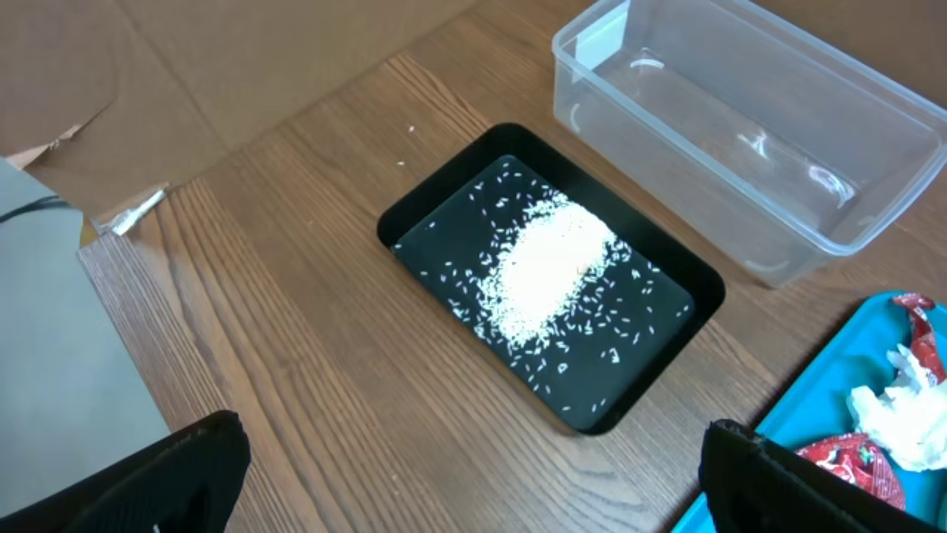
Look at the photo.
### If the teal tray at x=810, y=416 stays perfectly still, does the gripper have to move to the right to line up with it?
yes

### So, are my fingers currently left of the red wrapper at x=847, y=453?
yes

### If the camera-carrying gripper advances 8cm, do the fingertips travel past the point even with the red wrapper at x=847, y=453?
no

